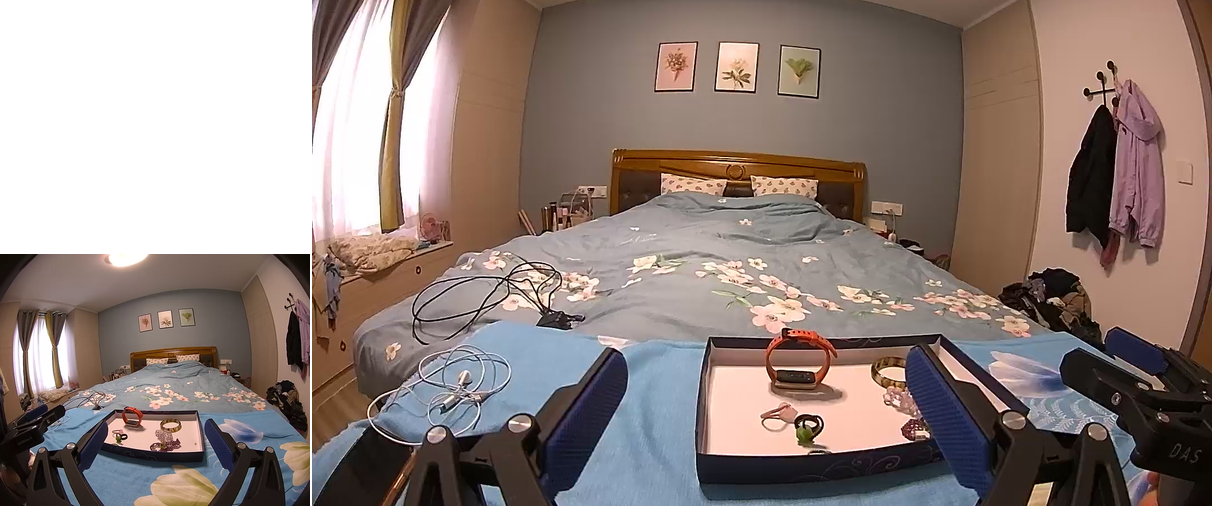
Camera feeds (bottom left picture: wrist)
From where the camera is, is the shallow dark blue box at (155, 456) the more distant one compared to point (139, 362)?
no

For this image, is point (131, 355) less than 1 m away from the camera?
no

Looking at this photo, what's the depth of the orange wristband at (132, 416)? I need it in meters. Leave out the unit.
0.411

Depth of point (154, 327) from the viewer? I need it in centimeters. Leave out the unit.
229.4

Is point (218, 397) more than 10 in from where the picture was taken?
yes

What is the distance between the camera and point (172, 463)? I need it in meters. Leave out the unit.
0.205

